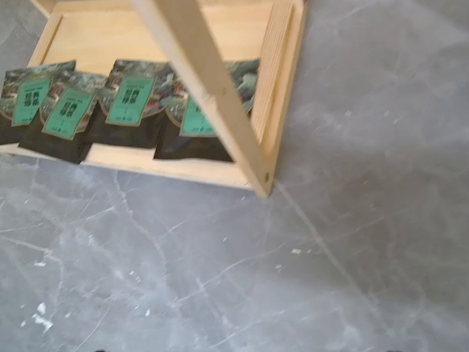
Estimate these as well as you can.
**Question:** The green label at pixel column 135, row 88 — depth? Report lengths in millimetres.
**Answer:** roughly 275 mm

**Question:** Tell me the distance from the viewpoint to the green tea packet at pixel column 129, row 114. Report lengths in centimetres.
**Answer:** roughly 26.6 cm

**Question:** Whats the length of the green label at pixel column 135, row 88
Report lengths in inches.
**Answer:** roughly 1.9 in

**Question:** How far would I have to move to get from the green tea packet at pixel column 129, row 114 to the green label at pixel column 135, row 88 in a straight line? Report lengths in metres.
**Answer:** roughly 0.028 m

